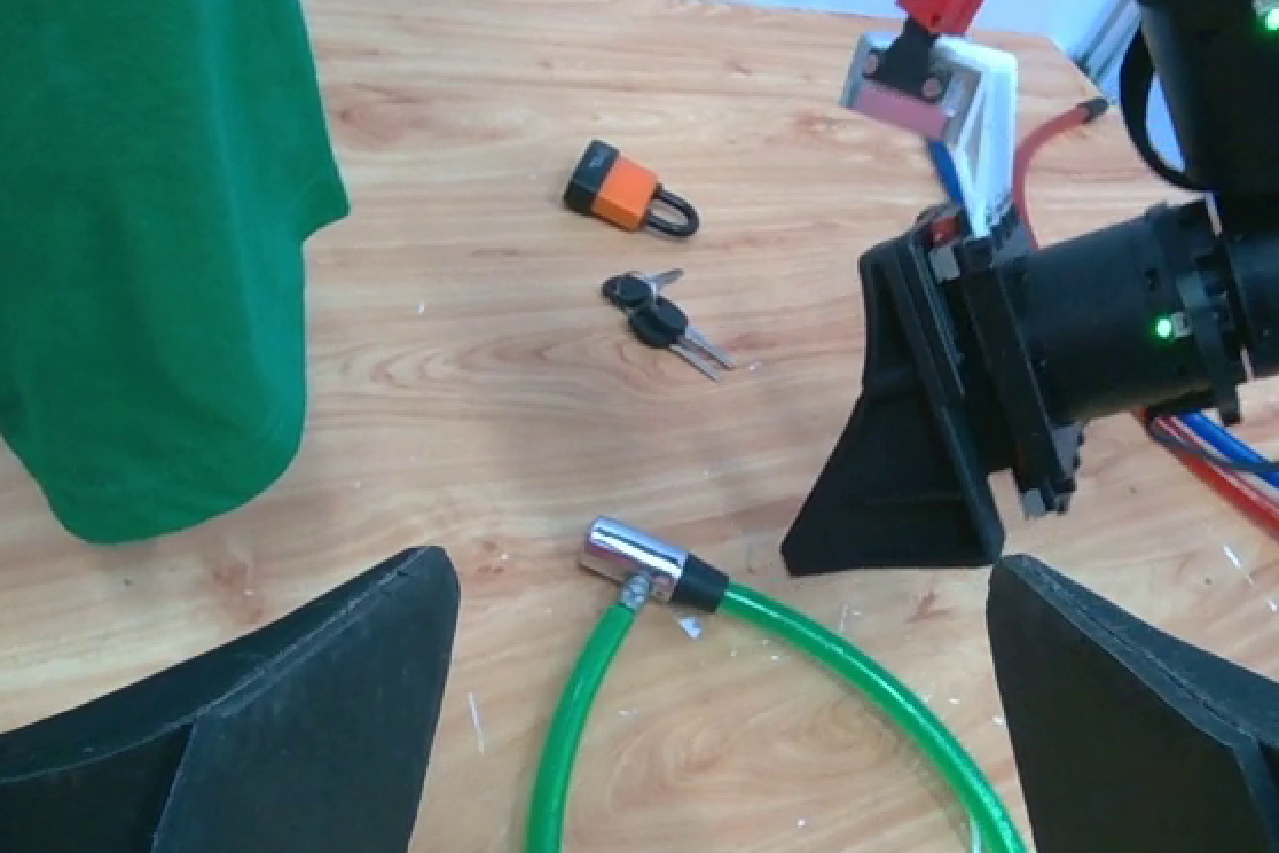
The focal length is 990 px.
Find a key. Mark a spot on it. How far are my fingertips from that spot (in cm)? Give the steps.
Where the fingertips would meet: pixel (711, 569), depth ≈ 14.9 cm
Key: pixel (661, 326), depth ≈ 48.6 cm
Forward = object depth − fingertip depth = 48.6 − 14.9 = 33.7 cm
Right of the fingertips ≈ -2.6 cm
Down from the fingertips ≈ -7.7 cm
Straight-line distance = √(forward² + right² + down²) = √(33.7² + (-2.6)² + (-7.7)²) = 34.7 cm
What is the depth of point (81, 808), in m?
0.065
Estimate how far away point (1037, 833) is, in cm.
12.4
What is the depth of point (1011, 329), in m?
0.284
